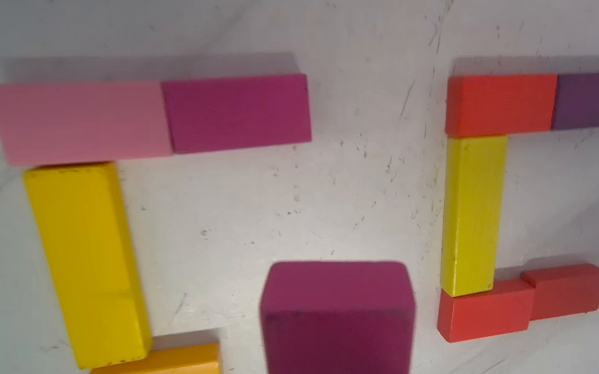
> Estimate the distance from the camera to pixel (56, 304).
It's 18.3 centimeters away.
> Between pixel (56, 304) and pixel (406, 299), how far is it?
About 18.5 centimeters apart.
> depth of pixel (149, 233)
It's roughly 18.2 centimeters from the lens.
> Looking at this photo, is pixel (515, 229) farther from the camera than pixel (406, 299)? Write 1 for yes and 0 for no.
1
> Compute the depth of pixel (431, 314) in camera coordinates.
Approximately 21.8 centimeters.
> How far does the camera sit from pixel (252, 63)?
Depth: 17.3 centimeters.
> Under 13 centimeters from the camera, pixel (10, 188)? Write 1 for yes and 0 for no.
0
